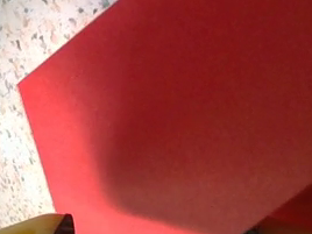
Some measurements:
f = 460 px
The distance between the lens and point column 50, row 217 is 3 in.
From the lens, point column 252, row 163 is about 3 in away.
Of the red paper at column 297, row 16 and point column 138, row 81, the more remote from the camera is point column 138, row 81.
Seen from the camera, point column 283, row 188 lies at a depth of 3 in.
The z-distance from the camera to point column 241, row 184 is 3 in.
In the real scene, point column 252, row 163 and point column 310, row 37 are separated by 1 in, point to point.
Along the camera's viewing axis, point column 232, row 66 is 3 in out.
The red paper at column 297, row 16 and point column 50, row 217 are 2 in apart.
